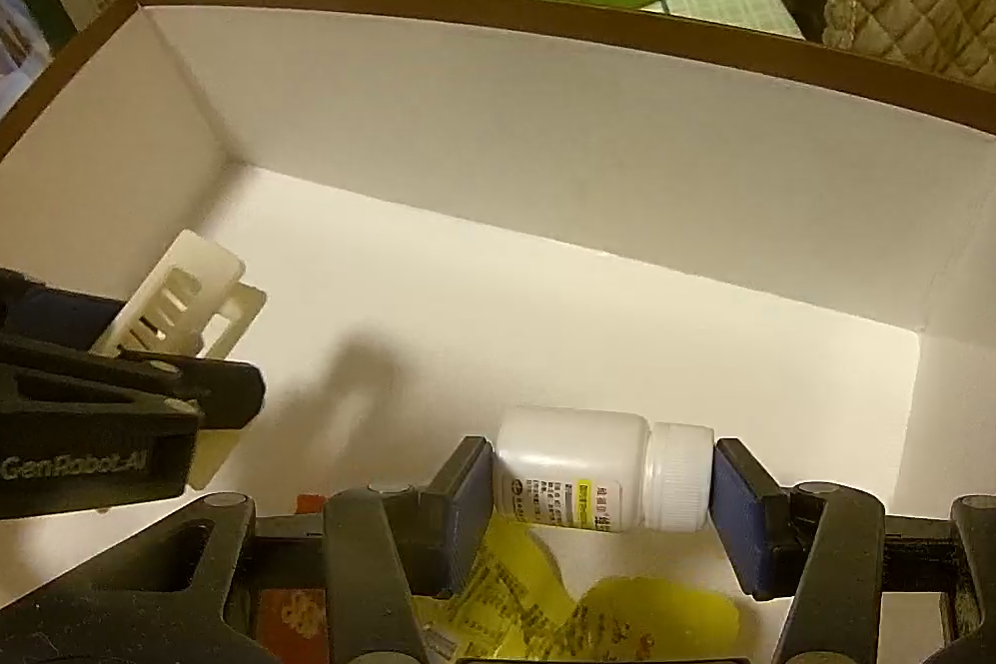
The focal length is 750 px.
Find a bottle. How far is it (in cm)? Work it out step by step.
Pixel: (600, 470)
Endpoints: (597, 531), (607, 411)
Size in pixels = √((607 − 597)² + (531 − 411)²) = 120 px
Real size ≈ 2.4 cm
Depth = focal length × real size ÷ size in pixels = 750 × 2.4 ÷ 120 = 15.0 cm
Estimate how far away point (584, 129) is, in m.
0.240
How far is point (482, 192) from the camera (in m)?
0.291
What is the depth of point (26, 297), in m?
0.160
